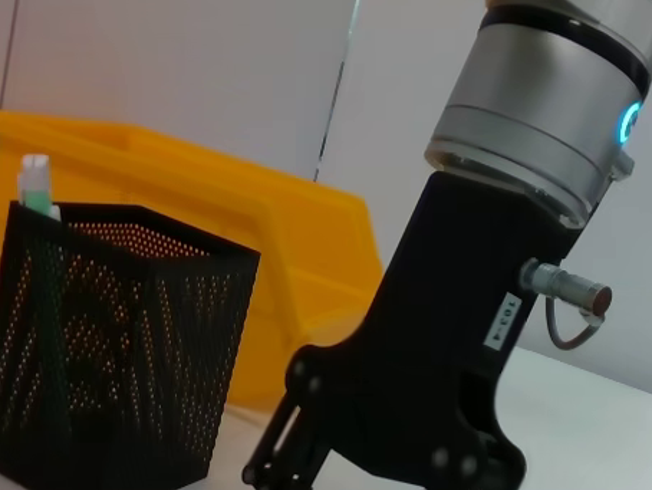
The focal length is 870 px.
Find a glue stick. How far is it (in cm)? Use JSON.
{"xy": [36, 177], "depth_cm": 33.8}
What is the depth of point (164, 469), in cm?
37.4
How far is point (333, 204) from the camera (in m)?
0.59
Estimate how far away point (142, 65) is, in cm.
62.1
